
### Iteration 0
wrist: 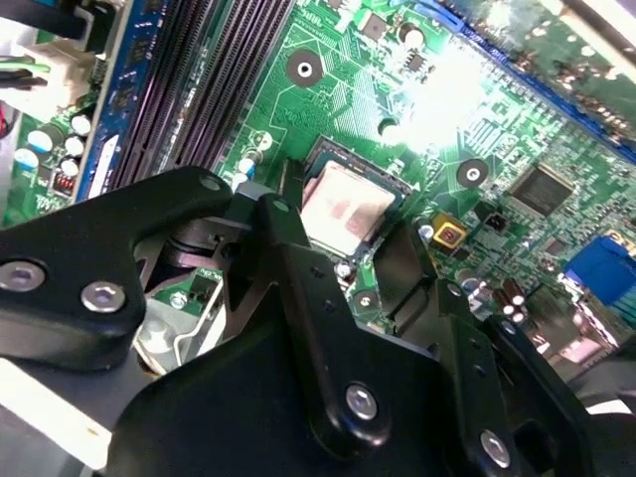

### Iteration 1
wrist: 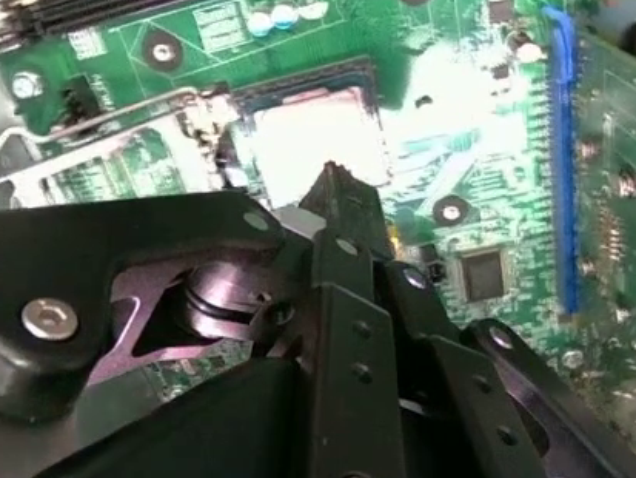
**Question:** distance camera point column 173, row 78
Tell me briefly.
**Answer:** The depth is 0.182 m.

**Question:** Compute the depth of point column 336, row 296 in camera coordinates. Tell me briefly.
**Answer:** I'd say 0.100 m.

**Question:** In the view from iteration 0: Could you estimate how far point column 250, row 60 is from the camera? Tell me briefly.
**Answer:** About 0.129 m from the camera.

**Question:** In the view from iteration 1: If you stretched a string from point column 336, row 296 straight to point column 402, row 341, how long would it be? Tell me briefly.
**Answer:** I get 0.019 m.

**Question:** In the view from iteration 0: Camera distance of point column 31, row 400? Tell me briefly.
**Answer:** Around 0.062 m.

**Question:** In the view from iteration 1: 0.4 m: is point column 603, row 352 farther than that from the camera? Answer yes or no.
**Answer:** no

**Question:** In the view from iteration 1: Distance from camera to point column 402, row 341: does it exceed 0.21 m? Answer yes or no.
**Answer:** no

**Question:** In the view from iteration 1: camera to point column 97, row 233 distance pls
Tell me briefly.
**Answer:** That's 0.089 m.

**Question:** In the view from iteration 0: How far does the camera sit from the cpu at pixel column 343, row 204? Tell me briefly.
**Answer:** Depth: 0.153 m.

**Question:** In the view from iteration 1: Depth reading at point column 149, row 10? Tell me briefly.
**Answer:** The camera is 0.171 m from point column 149, row 10.

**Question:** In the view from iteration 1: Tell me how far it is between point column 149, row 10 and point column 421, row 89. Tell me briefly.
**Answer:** 0.083 m or so.

